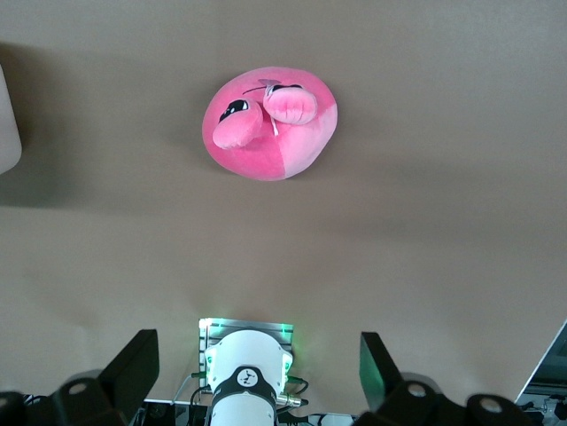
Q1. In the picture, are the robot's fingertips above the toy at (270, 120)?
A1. No.

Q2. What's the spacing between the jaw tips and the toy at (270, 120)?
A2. The toy at (270, 120) sits 270 mm from the gripper's fingertips.

